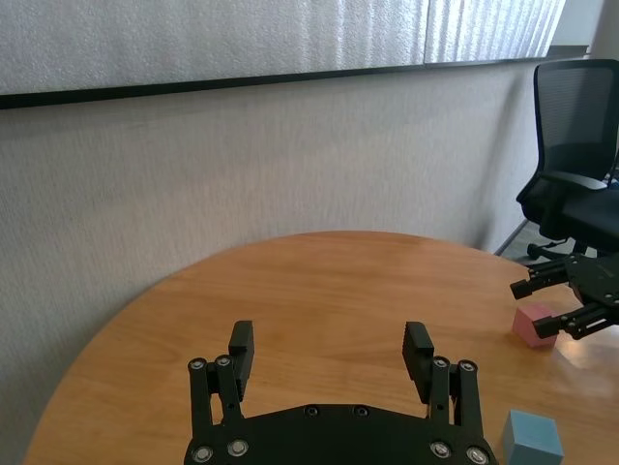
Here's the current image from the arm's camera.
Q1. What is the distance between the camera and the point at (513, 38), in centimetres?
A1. Close to 125.6 cm.

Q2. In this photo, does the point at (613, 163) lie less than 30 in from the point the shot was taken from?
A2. No

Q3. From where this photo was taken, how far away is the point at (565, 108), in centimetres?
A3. Around 156.5 cm.

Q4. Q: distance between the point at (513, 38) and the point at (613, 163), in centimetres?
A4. Best guess: 88.2 cm.

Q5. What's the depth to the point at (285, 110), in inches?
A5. The camera is 24.2 in from the point at (285, 110).

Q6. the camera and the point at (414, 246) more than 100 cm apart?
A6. No

